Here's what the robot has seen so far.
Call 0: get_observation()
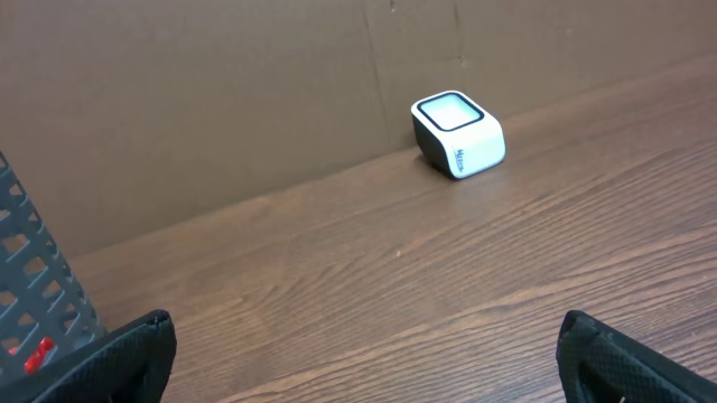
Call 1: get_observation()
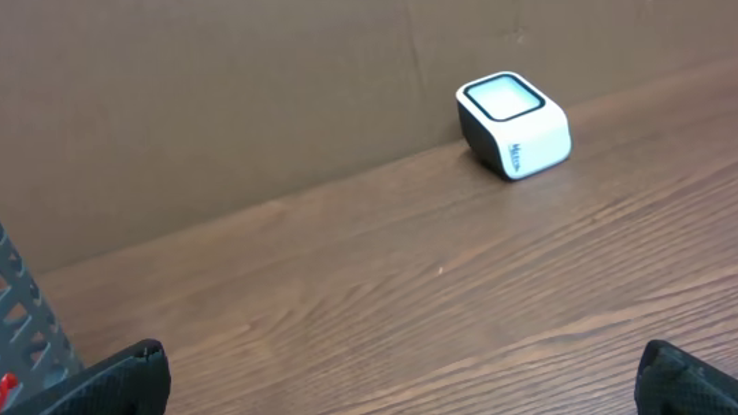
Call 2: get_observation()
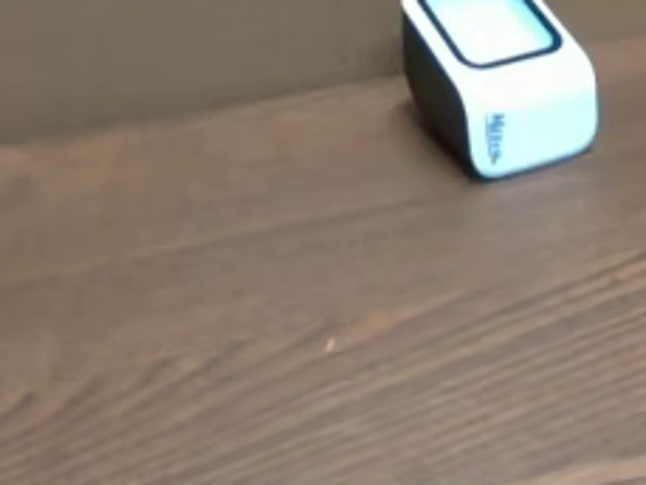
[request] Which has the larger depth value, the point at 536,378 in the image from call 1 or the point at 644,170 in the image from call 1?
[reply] The point at 644,170 in the image from call 1
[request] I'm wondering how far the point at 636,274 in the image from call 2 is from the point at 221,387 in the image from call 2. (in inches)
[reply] 8.5 inches
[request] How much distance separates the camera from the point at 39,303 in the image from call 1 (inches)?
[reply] 11.5 inches
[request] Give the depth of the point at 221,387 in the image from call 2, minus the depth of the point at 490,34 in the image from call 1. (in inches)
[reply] -6.2 inches
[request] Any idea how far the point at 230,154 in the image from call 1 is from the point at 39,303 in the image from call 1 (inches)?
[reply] 13.8 inches
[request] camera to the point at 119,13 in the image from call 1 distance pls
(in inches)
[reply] 20.7 inches
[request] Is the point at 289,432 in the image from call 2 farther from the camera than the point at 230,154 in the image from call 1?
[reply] No
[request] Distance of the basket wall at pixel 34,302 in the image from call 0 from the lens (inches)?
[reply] 9.4 inches
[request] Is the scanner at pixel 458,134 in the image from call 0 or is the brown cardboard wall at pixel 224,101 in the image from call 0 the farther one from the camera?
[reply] The brown cardboard wall
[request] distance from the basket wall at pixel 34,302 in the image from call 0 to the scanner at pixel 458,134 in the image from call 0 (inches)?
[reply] 17.9 inches
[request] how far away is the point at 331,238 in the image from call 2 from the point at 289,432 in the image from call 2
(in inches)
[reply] 5.6 inches
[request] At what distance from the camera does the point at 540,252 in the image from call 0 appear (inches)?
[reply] 13.6 inches
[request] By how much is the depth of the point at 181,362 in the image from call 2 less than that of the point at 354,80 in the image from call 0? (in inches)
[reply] 5.5 inches
